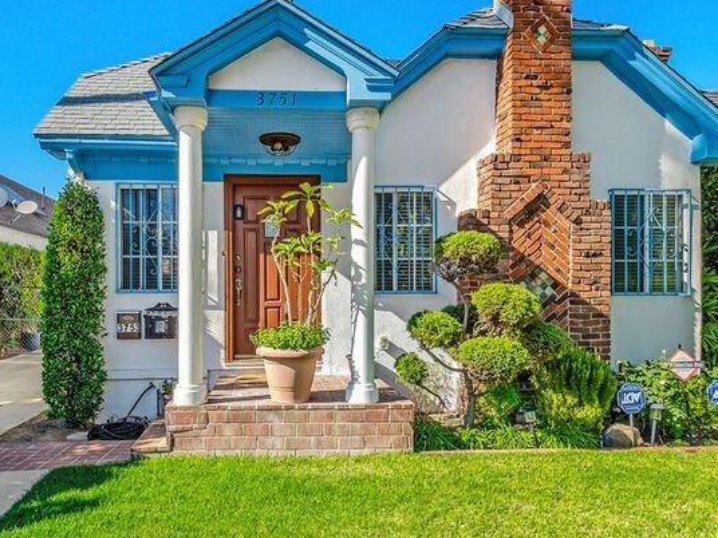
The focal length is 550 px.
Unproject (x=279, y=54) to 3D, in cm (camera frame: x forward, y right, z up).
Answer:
(552, -84, 218)

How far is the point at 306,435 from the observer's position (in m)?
5.30

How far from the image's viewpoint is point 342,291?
23.3ft

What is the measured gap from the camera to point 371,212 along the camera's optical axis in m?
5.67

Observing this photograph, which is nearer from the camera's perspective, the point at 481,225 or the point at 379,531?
the point at 379,531

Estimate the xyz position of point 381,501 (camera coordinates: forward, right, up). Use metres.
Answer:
(4.26, 0.13, -1.75)

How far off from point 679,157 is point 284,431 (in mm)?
6254

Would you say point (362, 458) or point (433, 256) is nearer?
point (362, 458)

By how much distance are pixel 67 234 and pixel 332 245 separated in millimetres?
3133

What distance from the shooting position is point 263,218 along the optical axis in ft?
23.3

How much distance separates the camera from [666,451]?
581cm

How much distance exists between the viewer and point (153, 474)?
4613 millimetres

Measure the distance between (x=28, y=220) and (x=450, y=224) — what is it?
56.3 feet

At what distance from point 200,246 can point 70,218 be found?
1.95m

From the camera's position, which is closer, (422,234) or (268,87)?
(268,87)

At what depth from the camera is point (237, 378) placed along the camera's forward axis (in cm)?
651

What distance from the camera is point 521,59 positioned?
683 cm

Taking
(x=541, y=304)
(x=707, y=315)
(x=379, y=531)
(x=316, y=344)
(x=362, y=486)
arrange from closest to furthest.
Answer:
(x=379, y=531)
(x=362, y=486)
(x=316, y=344)
(x=541, y=304)
(x=707, y=315)

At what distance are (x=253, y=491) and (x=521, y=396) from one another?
3.33 metres

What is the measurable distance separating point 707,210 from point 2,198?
14.1 metres

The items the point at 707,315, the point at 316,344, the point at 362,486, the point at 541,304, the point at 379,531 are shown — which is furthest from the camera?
the point at 707,315

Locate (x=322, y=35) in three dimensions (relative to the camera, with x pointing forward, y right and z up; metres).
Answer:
(5.45, -0.40, 2.32)

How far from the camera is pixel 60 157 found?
670 cm
